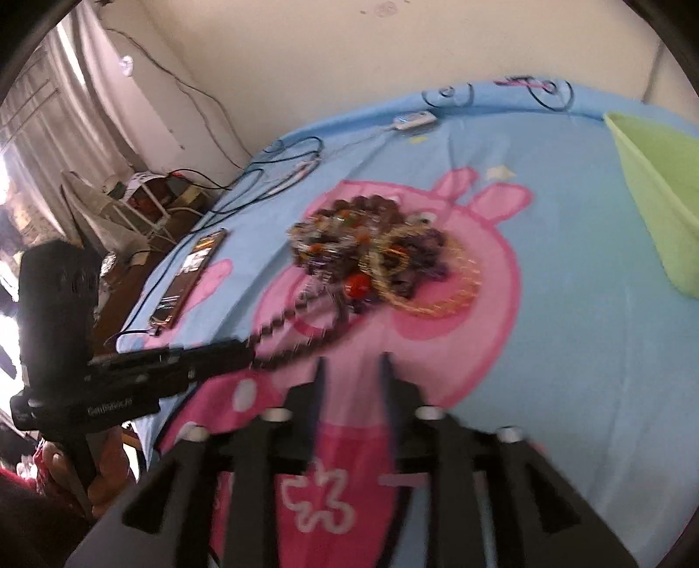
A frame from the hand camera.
Based on this photo, what's the distance between point [483, 404] and point [242, 167] in cm? Approximately 80.6 cm.
How far away from the viewer does point [341, 469] sit in cm? Approximately 10.4 cm.
Where along the depth axis is point [294, 498], counting from the camera in cm? Approximately 10.2 cm.
Is point [137, 198] further away from the camera than point [520, 384]? Yes or no? Yes.
